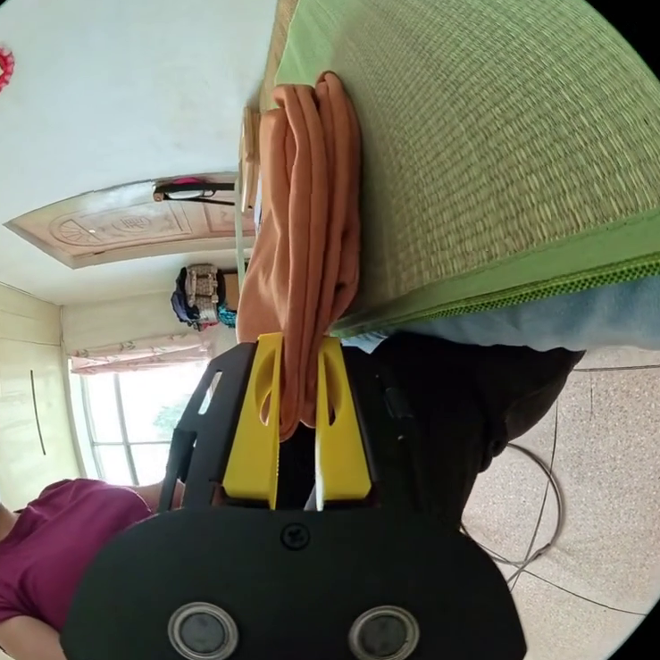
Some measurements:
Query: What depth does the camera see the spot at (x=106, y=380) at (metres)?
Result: Roughly 2.539 metres.
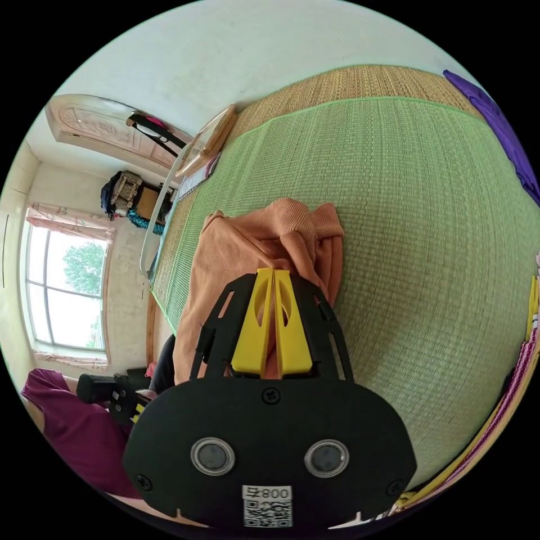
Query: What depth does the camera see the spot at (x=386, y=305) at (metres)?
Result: Roughly 0.149 metres.
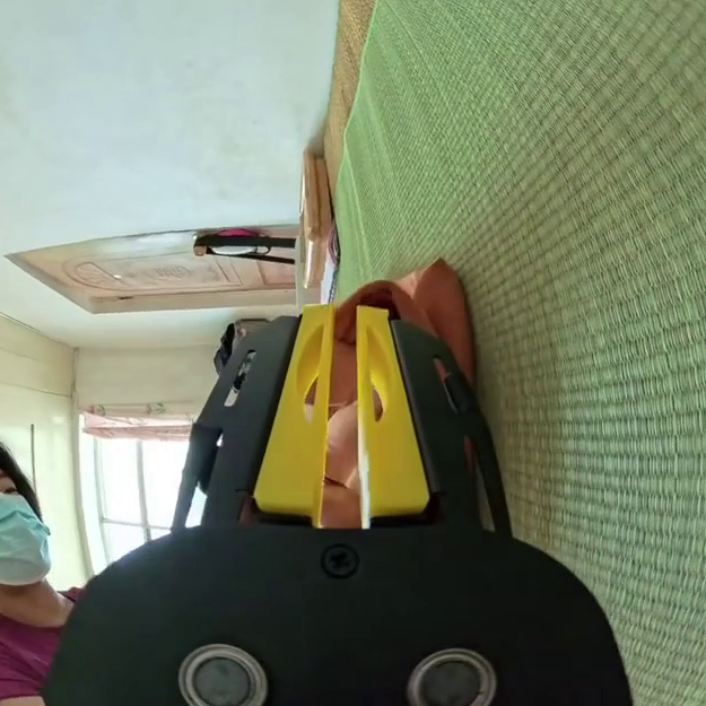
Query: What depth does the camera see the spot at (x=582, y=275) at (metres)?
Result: Roughly 0.111 metres.
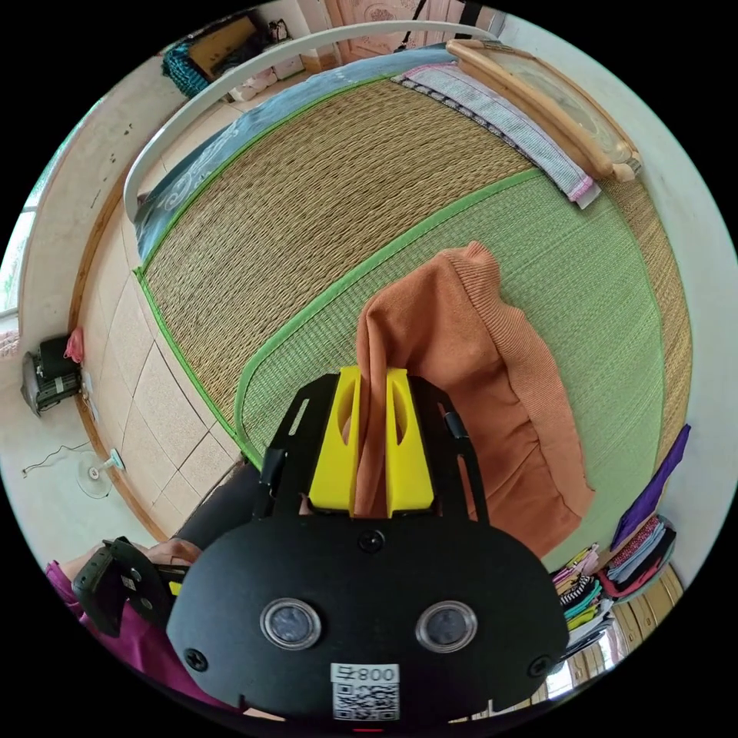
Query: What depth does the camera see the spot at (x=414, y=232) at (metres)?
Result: Roughly 0.188 metres.
